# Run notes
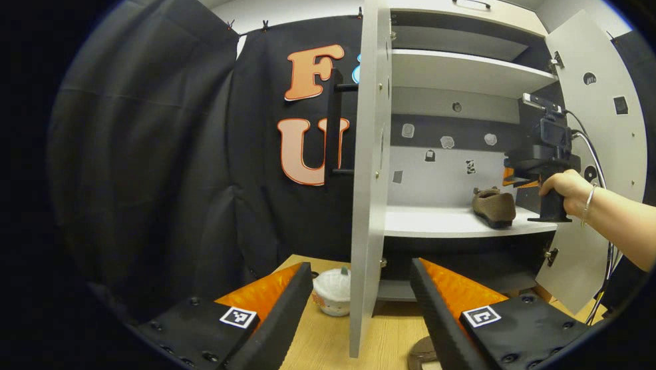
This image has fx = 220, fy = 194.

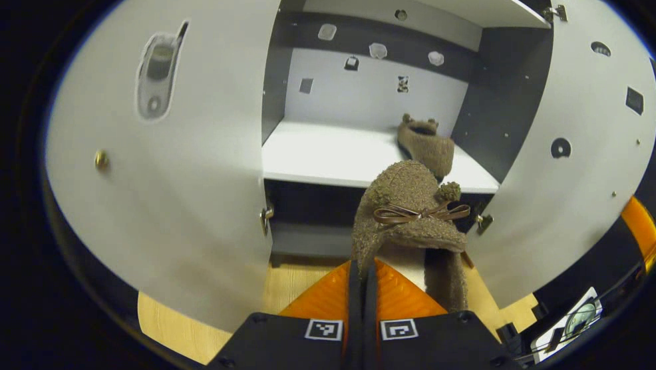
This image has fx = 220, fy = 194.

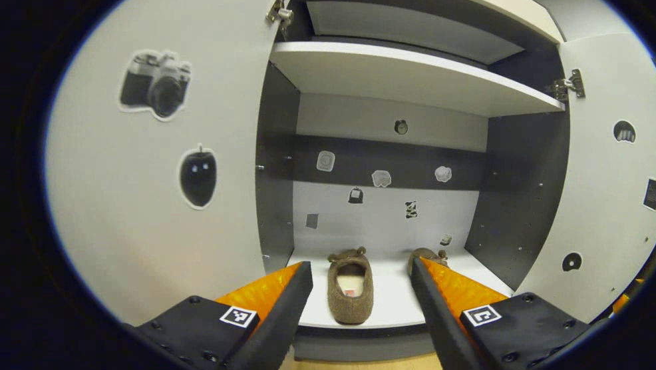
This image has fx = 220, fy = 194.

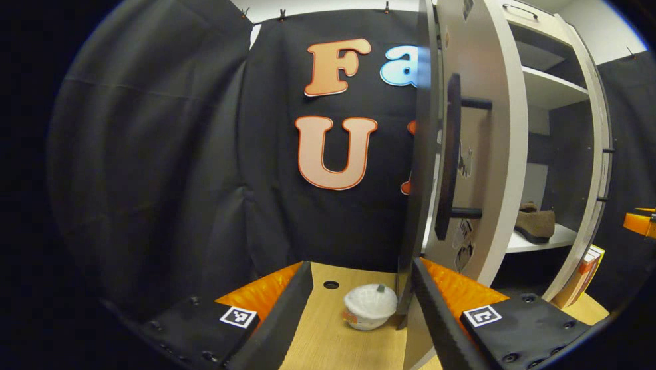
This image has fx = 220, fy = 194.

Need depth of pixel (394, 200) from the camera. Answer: 86 centimetres.
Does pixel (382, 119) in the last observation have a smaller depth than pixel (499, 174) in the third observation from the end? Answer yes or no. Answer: No.
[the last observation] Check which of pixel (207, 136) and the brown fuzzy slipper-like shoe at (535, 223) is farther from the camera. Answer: Pixel (207, 136).
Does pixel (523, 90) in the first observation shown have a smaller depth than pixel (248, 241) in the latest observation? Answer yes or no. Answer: Yes.
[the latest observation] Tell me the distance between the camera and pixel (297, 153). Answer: 92 centimetres.
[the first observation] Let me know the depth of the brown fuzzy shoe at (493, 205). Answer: 39 centimetres.
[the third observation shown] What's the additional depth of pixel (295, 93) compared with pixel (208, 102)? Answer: 29 centimetres.
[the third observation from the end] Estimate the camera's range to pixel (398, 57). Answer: 46 centimetres.
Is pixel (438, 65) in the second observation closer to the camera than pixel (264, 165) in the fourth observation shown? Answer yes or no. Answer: Yes.
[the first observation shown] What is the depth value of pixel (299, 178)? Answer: 103 centimetres.
